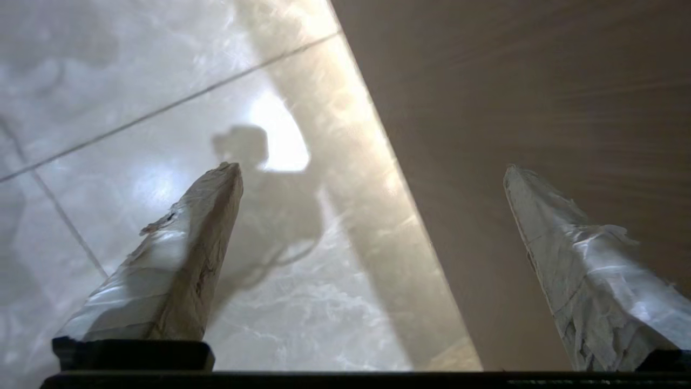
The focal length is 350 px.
Along the camera's viewing axis, the spot at x=395, y=335 is 23.8 in out.
The distance from the camera to the spot at x=11, y=202 comes out to 17.7 in.
The estimated depth of the spot at x=345, y=223 from the camera is 21.8 in.
Seen from the camera, the spot at x=285, y=329 lies at a depth of 22.0 in.
